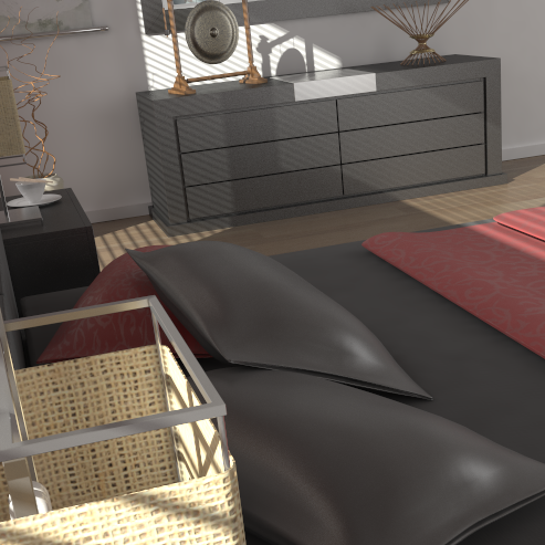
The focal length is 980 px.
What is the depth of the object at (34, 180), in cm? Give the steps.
Opposite edges: (17, 179), (51, 179)
Actual span ≈ 11.4 cm
Span in the image = 51 - 17 = 34 px
Depth = focal length × actual span / span in the image = 980 × 11.4 / 34 = 328.6 cm
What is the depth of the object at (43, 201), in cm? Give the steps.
Opposite edges: (7, 204), (61, 197)
Actual span ≈ 18.3 cm
Span in the image = √((61 - 7)² + (204 - 197)²) = 54 px
Depth = focal length × actual span / span in the image = 980 × 18.3 / 54 = 332.1 cm
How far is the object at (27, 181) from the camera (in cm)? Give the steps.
Opposite edges: (9, 179), (47, 181)
Actual span ≈ 12.8 cm
Span in the image = √((47 - 9)² + (181 - 179)²) = 38 px
Depth = focal length × actual span / span in the image = 980 × 12.8 / 38 = 330.1 cm
